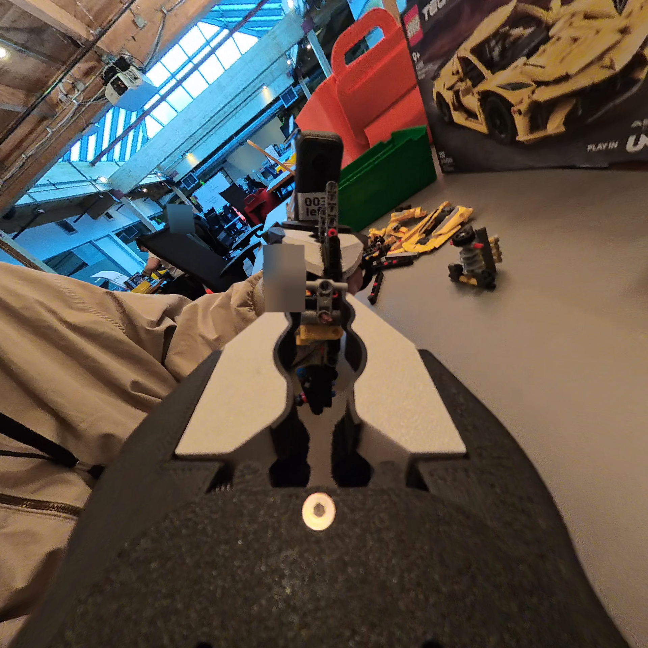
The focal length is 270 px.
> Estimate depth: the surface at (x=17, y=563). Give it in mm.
231 millimetres.
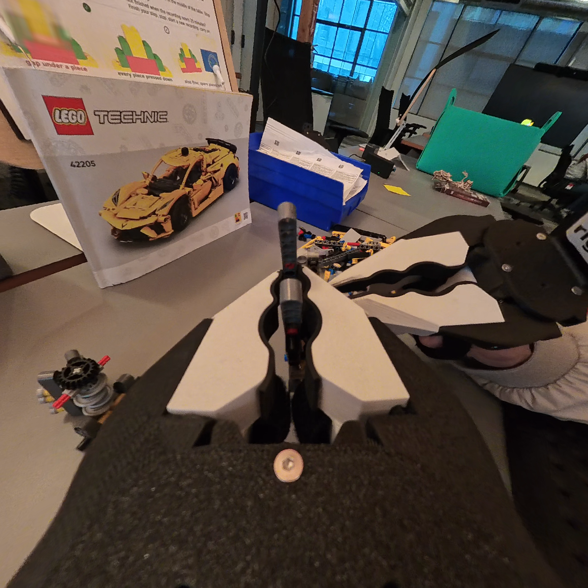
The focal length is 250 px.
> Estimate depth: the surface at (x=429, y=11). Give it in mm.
4847 millimetres.
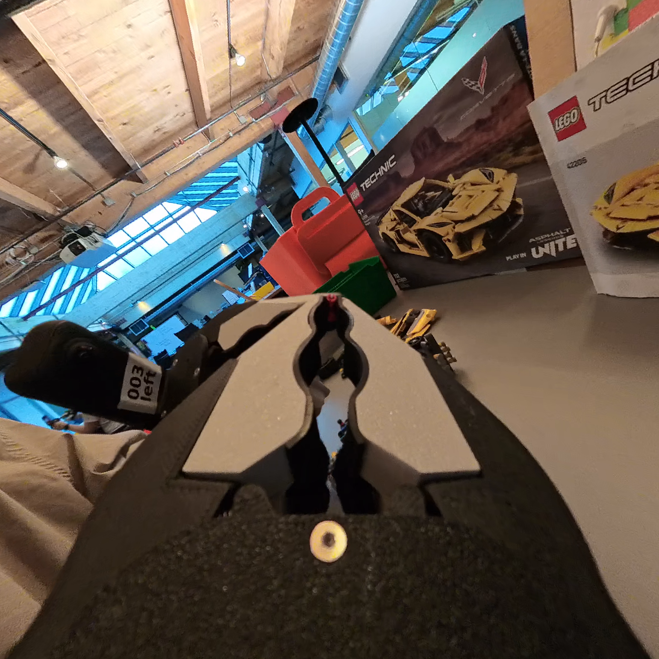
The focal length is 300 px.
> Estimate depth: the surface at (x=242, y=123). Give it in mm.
4825 millimetres.
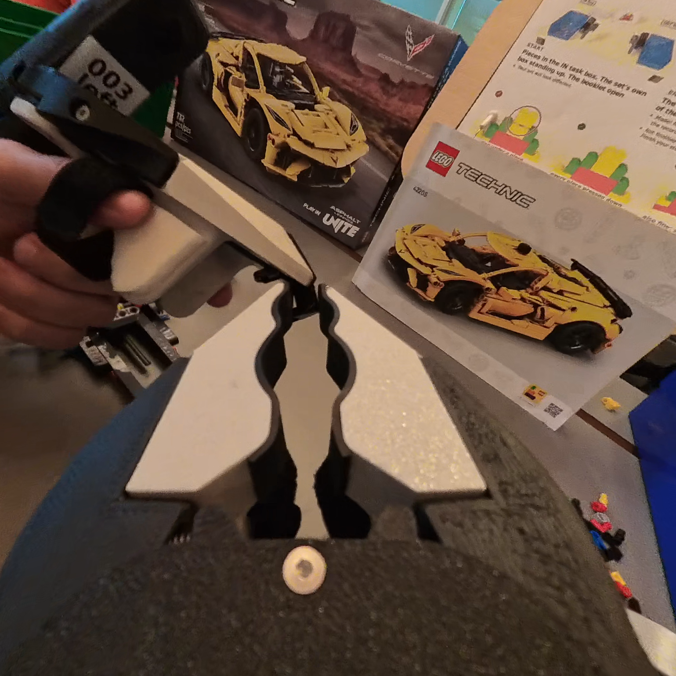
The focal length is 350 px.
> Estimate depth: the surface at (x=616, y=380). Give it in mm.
521 millimetres.
